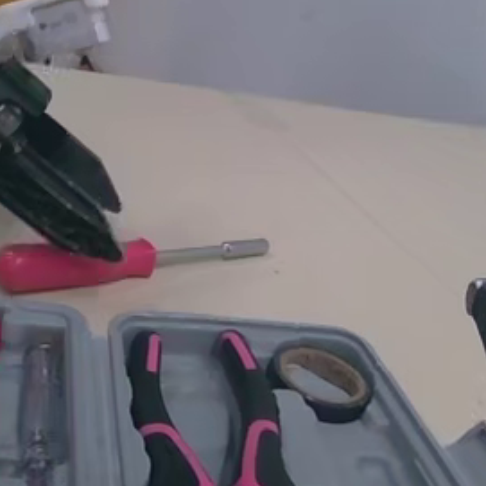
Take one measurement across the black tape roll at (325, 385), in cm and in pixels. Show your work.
Actual span ~ 4.3 cm
Endpoints: (272, 357), (366, 407)
Span in pixels = sqrt((366 - 272)**2 + (407 - 357)**2) = 106 px
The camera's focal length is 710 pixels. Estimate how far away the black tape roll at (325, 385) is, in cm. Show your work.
Distance from the camera = focal length * actual span / span in pixels = 710 * 4.3 / 106 = 28.8 cm
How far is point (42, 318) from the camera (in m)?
0.283
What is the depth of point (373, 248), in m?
0.474
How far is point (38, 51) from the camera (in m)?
0.322
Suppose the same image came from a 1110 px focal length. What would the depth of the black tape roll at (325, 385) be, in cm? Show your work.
Distance from the camera = focal length * actual span / span in pixels = 1110 * 4.3 / 106 = 45.0 cm
